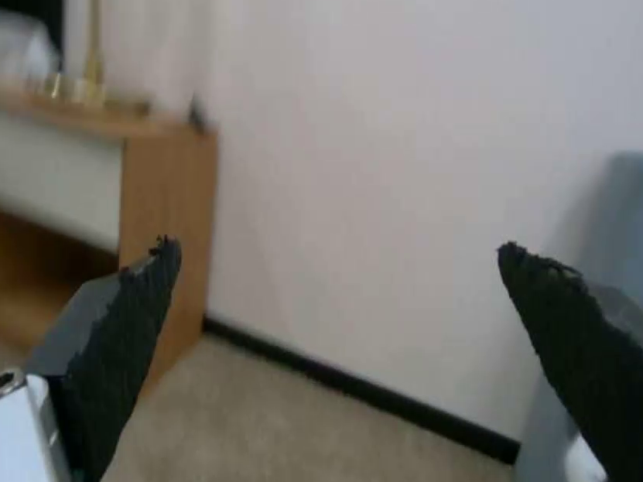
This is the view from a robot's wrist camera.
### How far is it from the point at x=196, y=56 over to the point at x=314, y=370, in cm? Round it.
68 cm

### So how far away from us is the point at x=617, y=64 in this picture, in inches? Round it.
29 in.

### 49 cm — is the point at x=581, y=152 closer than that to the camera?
no

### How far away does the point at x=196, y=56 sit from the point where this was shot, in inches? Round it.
That's 37 in.

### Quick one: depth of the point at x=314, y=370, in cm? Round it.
About 99 cm.

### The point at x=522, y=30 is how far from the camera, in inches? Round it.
Estimated at 30 in.

